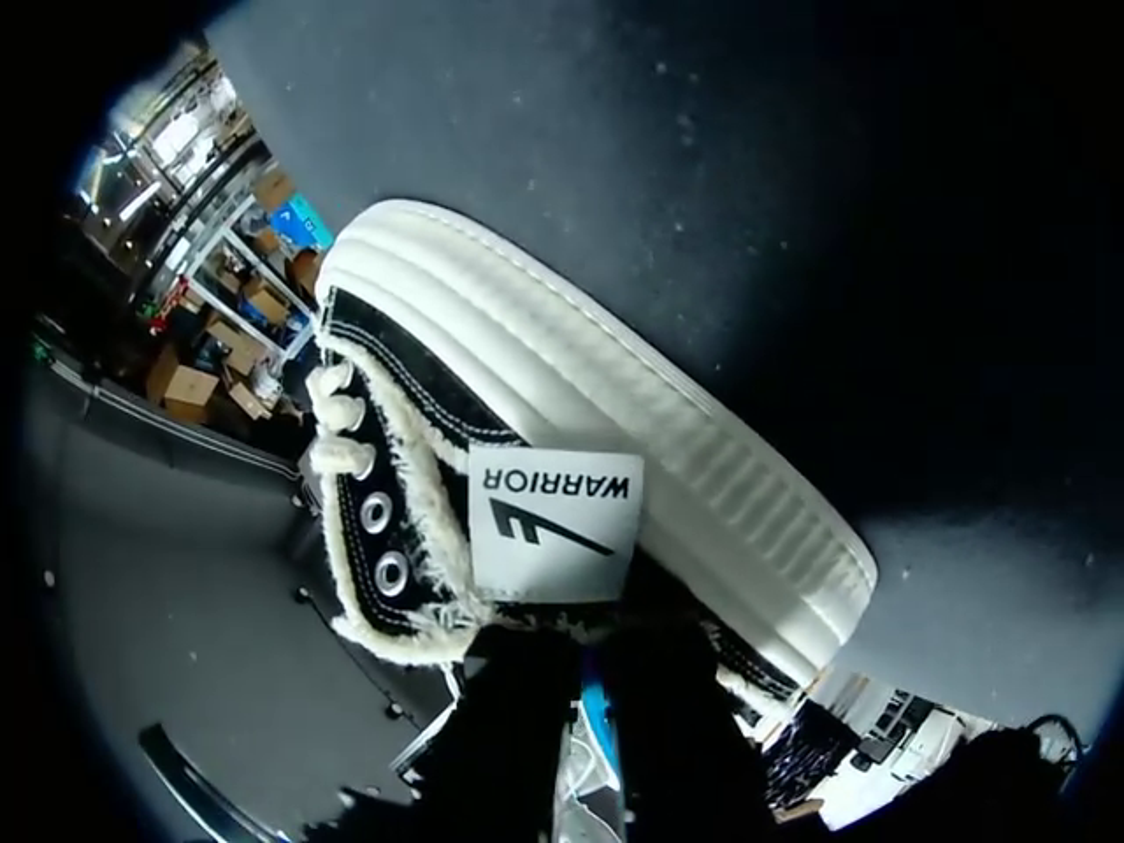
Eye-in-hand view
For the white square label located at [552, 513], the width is 3.8 centimeters.
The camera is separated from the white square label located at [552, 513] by 7.8 centimeters.
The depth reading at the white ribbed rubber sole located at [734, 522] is 7.4 centimeters.
